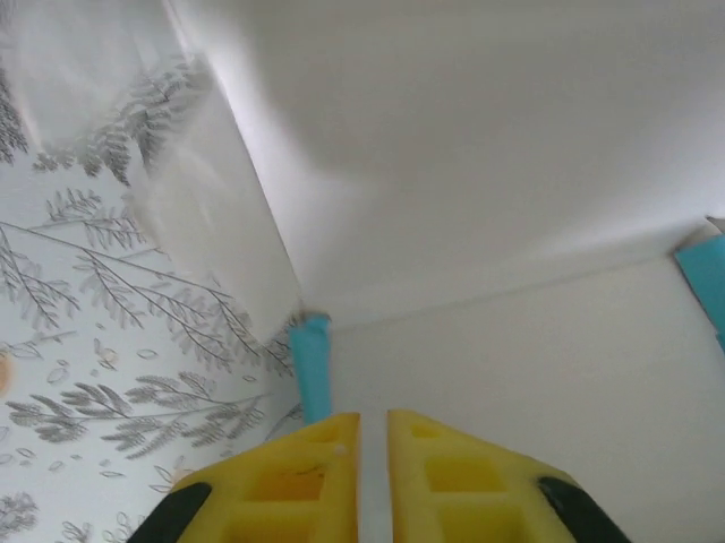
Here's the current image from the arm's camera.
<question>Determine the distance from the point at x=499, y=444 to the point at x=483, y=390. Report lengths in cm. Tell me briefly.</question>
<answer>Best guess: 2.7 cm.</answer>
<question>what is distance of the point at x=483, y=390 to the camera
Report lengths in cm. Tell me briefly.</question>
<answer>21.4 cm or so.</answer>
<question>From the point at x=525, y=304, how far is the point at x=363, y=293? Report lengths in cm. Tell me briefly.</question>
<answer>Somewhere around 8.1 cm.</answer>
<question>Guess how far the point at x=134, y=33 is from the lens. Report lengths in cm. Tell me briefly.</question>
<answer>Maybe 19.9 cm.</answer>
